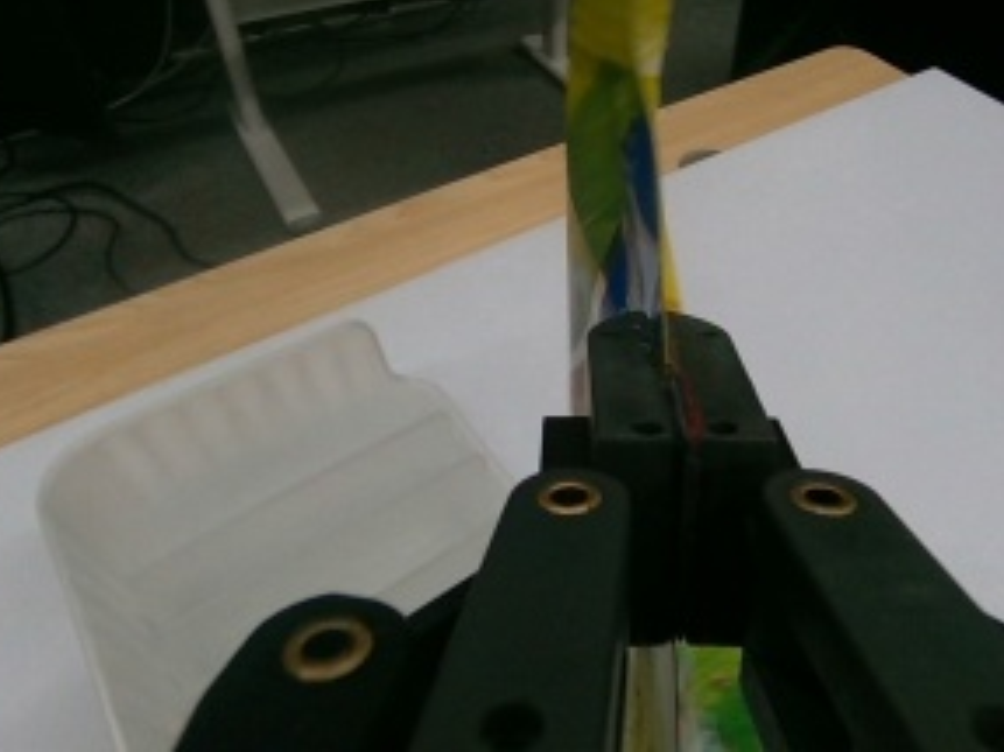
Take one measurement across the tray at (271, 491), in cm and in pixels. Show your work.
Real size ≈ 15.7 cm
Edge pixels: (76, 625), (453, 410)
Apparent size = √((453 − 76)² + (625 − 410)²) = 434 px
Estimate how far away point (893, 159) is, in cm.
54.7
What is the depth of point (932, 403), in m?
0.40
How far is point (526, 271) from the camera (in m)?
0.45
